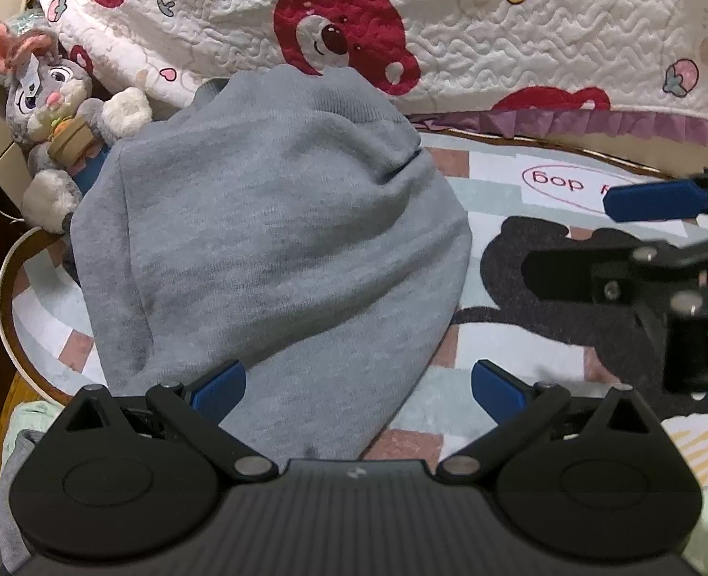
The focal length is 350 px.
Is the gap between the camera and point (59, 203) smaller than 20cm? Return a boolean. Answer: false
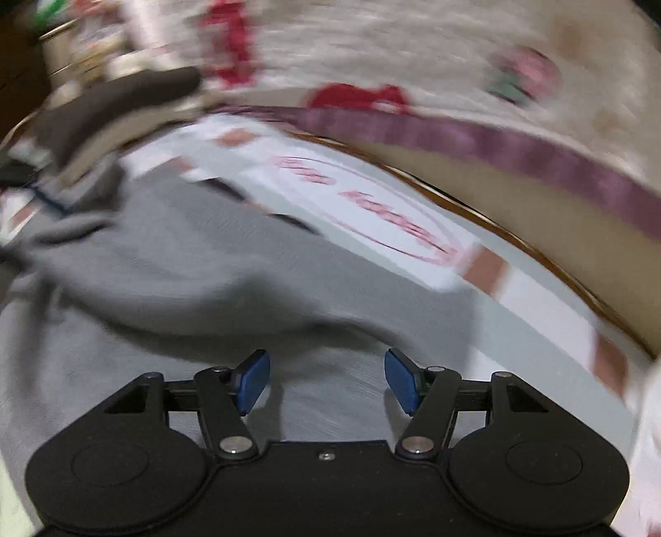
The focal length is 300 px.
Is the gap between the camera and point (473, 491) smaller than 9.8cm? Return a boolean. Answer: true
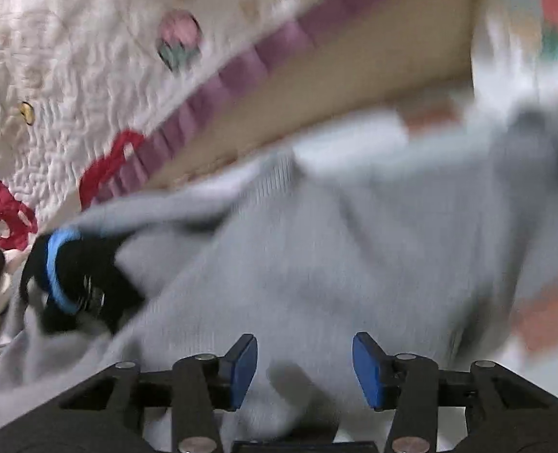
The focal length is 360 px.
Is the gap between the camera and point (20, 254) smaller than 100cm? Return a boolean. Answer: true
